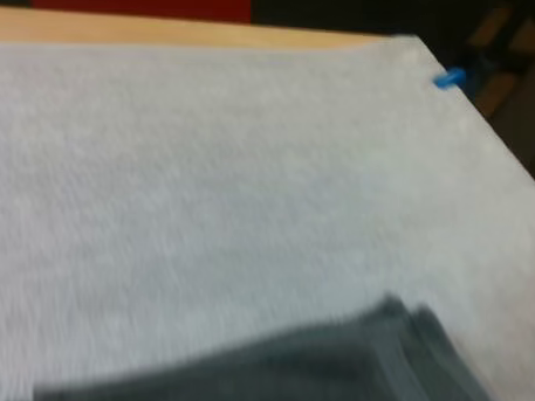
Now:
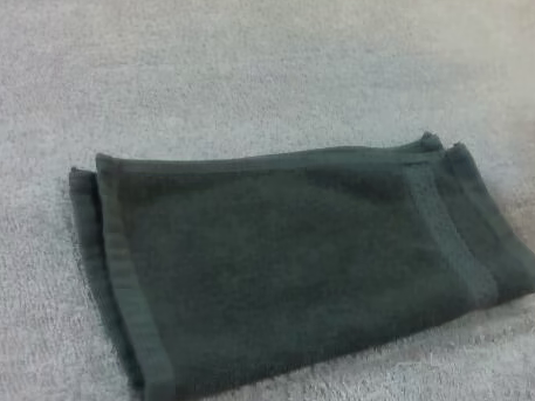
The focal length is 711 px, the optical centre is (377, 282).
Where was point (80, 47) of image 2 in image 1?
[8, 250]
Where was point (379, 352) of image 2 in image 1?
out of view
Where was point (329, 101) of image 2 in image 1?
[283, 272]
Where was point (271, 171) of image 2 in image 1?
[228, 364]
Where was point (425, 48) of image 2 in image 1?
[373, 200]
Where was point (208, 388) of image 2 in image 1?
out of view
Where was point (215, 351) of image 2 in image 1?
out of view
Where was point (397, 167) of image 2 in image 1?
[361, 338]
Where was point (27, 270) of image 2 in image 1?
out of view
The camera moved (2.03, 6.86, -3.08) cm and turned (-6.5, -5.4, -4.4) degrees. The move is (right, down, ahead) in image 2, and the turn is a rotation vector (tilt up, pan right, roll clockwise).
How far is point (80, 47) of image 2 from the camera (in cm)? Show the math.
Same point in image 1: (8, 250)
Lens distortion: small
With the camera's turn undone = (8, 250) rotated by (6.5, 5.4, 4.4) degrees = (91, 147)
Parallax in y = 147 - 47 = 100 px
Pixels from centre = 147 - 282 = -135 px
Depth = (focal length * move down - pixels from centre * move ahead) / parallax = (711 * 6.86 - (-135) * (-3.08)) / 100 = (4877.46 - 415.8) / 100 = 4461.66 / 100 = 44.6 cm
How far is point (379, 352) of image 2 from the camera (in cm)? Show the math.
Same point in image 1: out of view, so can't triangulate
Depth by eye ~ 43.8 cm
